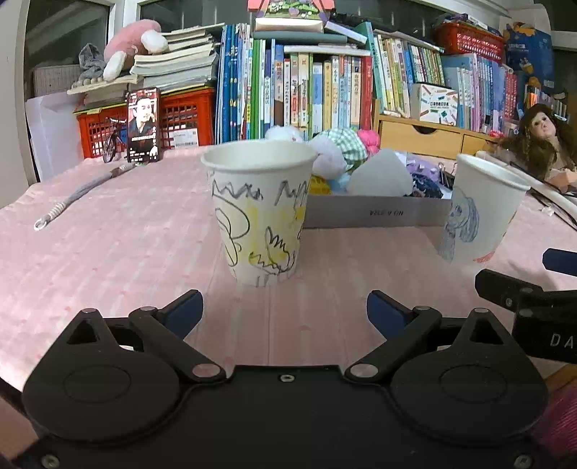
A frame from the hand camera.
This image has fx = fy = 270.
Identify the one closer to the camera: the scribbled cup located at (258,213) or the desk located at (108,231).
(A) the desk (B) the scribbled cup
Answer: (B)
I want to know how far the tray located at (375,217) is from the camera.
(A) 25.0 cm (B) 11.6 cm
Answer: (A)
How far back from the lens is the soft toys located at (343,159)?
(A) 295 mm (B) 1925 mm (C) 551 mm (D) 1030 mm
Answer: (A)
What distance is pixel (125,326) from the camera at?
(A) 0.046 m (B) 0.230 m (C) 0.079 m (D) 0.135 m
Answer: (C)
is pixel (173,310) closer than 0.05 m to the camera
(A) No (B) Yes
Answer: (A)
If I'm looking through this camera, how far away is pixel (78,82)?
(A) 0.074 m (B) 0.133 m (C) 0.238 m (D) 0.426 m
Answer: (D)
